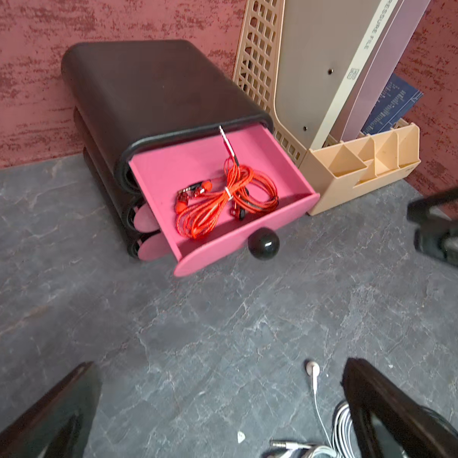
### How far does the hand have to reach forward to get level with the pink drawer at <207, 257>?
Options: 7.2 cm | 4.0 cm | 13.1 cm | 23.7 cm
13.1 cm

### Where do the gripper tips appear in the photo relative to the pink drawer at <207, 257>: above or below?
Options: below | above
below

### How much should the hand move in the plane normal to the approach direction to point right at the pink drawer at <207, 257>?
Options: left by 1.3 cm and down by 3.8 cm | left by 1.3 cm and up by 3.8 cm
left by 1.3 cm and down by 3.8 cm

